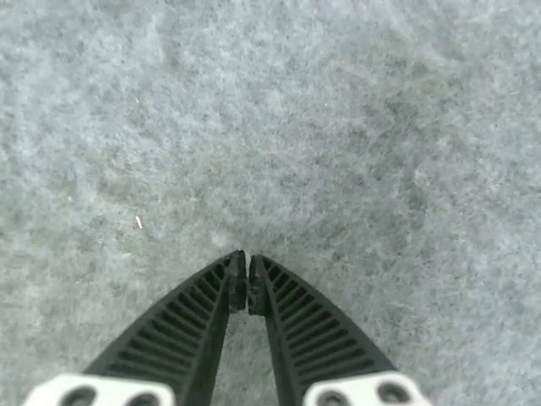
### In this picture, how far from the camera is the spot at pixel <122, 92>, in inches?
5.2in

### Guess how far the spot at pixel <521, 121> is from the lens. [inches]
6.3in

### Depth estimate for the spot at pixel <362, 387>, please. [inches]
2.9in

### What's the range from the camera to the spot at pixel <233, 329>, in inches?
5.3in

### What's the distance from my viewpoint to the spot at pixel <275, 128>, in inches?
5.6in

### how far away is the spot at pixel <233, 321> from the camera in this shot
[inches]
5.3in

